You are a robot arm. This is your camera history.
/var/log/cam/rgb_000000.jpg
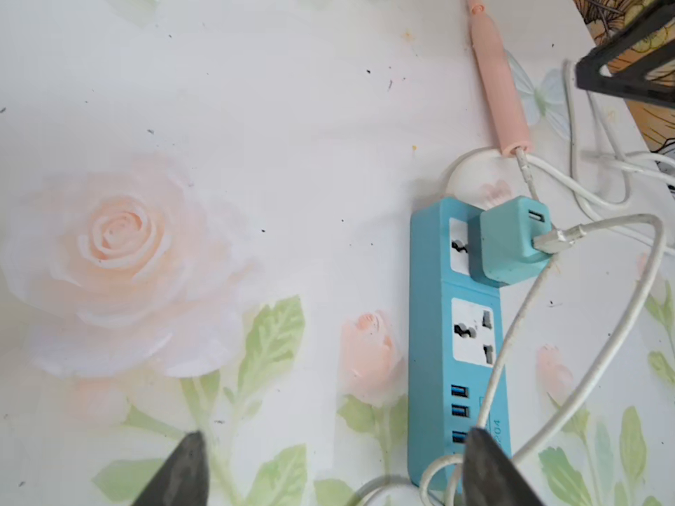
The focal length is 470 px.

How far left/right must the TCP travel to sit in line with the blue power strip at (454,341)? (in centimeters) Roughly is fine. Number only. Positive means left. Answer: -7
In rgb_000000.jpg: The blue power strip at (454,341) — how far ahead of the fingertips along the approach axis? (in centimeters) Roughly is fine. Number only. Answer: 15
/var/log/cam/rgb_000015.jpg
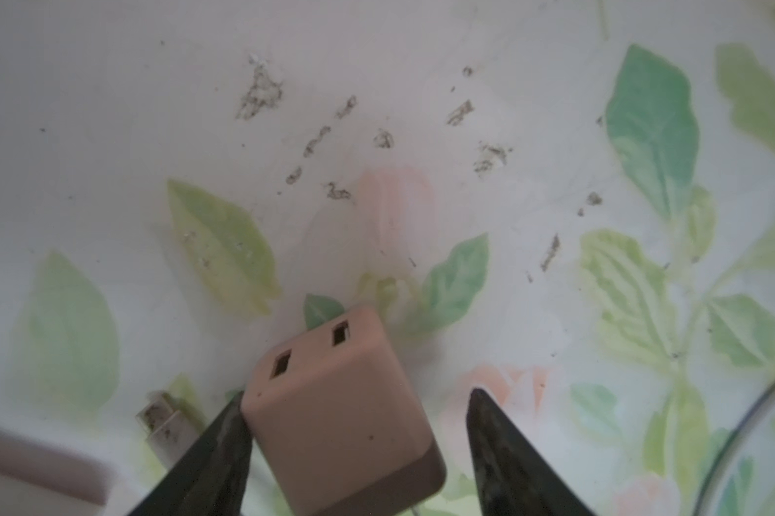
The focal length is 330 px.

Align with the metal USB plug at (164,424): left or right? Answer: left
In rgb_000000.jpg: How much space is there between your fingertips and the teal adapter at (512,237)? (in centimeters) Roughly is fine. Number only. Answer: 21
